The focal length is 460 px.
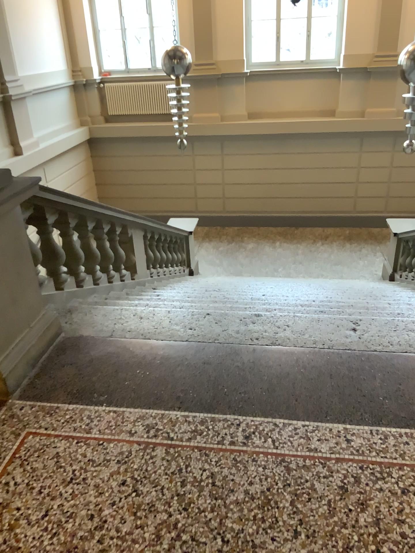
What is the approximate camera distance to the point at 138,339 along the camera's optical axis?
2574 millimetres

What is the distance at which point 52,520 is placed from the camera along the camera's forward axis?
1606mm

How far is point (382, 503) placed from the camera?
63.1 inches

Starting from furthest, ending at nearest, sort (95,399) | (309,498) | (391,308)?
(391,308) > (95,399) > (309,498)

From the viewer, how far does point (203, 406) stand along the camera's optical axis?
6.78 feet

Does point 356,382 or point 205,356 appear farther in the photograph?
point 205,356

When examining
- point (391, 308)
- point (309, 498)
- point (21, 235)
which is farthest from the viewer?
point (391, 308)

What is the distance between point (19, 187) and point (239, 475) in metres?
1.62

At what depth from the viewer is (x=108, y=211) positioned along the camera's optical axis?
384 cm

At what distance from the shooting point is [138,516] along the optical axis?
160 cm

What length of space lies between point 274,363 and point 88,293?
151cm

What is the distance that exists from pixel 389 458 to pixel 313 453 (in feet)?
0.94

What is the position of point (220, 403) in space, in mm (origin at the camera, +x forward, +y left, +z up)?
(2076, -62, -600)

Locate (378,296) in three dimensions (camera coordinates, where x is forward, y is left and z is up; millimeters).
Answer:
(3299, -1225, -182)

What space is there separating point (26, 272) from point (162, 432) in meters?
1.07

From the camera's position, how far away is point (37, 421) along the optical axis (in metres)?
2.02

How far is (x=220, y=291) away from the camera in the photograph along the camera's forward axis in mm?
3498

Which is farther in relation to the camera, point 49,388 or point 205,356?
point 205,356

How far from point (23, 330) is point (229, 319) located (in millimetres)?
1155

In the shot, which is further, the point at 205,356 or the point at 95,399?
the point at 205,356

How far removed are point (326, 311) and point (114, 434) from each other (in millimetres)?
1581

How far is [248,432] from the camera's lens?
1.91m

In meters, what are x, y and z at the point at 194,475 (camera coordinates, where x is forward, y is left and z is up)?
(1.73, 0.05, -0.77)
